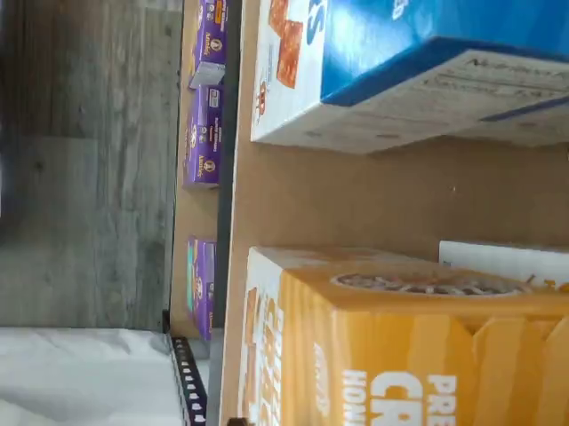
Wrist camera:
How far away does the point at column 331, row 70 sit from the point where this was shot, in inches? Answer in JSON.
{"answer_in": 7.2}

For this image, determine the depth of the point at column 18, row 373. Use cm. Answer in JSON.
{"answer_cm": 91.5}

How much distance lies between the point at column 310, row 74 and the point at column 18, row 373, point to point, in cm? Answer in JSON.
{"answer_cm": 90.8}

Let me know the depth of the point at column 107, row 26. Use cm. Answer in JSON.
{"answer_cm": 98.2}

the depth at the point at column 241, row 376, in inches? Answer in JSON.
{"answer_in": 12.2}

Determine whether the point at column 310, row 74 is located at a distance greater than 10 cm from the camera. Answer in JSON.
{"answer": true}

